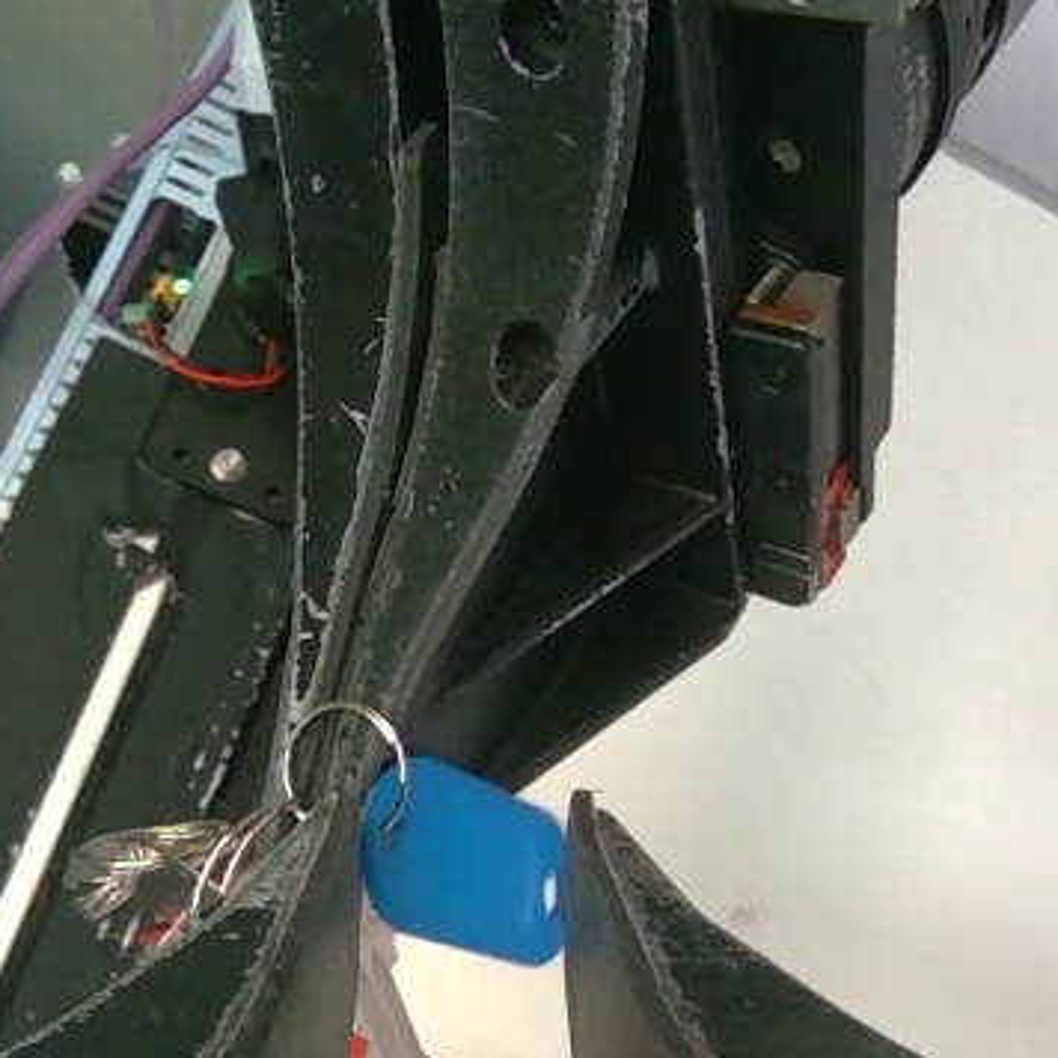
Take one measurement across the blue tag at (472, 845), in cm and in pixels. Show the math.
Actual size ~ 2.0 cm
Edge pixels: (447, 942), (488, 784)
Size in pixels = sqrt((488 - 447)**2 + (942 - 784)**2) = 163 px
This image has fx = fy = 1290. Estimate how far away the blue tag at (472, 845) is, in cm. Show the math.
Depth = focal length * actual size / size in pixels = 1290 * 2.0 / 163 = 15.8 cm
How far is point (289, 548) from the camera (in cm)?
53.8
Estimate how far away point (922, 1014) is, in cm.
57.6
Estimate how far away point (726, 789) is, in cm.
57.3
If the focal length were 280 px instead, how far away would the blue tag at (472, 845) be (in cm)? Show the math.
Depth = focal length * actual size / size in pixels = 280 * 2.0 / 163 = 3.4 cm
